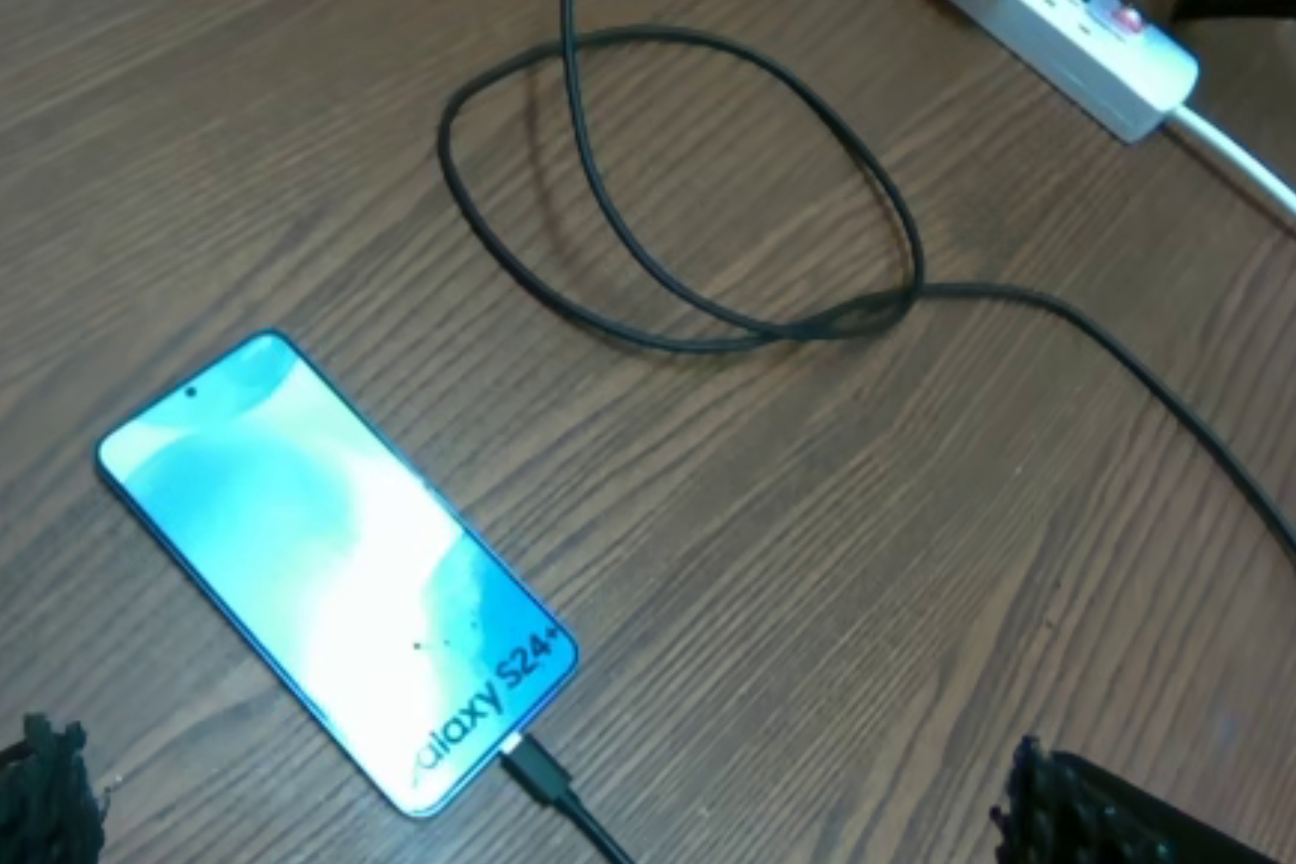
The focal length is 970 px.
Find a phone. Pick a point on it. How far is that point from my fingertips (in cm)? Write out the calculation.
Where the fingertips would meet: at (550, 791), depth ≈ 9.5 cm
Phone: at (421, 653), depth ≈ 30.2 cm
Ahead = object depth − fingertip depth = 30.2 − 9.5 = 20.7 cm
Right of the fingertips ≈ -4.2 cm
Down from the fingertips ≈ 3.0 cm
Distance = √(ahead² + right² + down²) = √(20.7² + (-4.2)² + 3.0²) = 21.3 cm
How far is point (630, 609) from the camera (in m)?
0.33
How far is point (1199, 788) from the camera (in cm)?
35.2
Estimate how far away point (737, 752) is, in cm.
32.0
